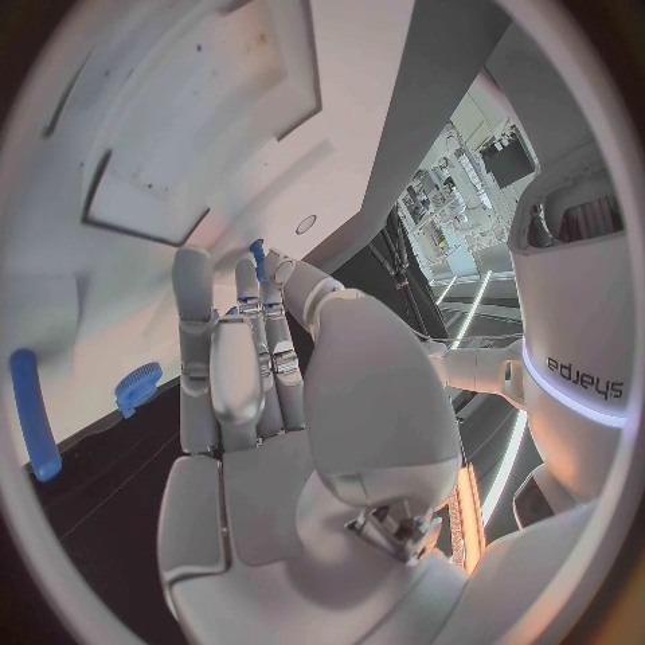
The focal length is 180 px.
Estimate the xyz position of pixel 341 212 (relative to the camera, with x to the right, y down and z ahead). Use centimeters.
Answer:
(3.2, -10.9, 20.9)

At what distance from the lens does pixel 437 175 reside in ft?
7.759

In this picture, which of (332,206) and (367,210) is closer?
(332,206)

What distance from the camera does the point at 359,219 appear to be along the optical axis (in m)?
0.292

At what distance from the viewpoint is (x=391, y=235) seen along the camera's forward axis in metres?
0.656

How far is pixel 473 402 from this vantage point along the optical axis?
2.588 metres

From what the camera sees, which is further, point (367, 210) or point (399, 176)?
point (367, 210)

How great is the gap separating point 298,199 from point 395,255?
652mm

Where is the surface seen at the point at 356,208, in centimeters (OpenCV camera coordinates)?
(5.7, -12.8, 23.2)

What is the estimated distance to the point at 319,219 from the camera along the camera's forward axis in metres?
0.180

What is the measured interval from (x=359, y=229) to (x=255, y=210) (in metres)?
0.306

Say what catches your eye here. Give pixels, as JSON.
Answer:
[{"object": "blue peg", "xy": [32, 410]}]

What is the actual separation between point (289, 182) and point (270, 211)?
2.1 centimetres

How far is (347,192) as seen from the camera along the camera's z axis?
167 millimetres

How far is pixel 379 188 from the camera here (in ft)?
0.710

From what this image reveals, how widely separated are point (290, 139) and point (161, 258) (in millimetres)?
81

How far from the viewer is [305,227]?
0.558ft
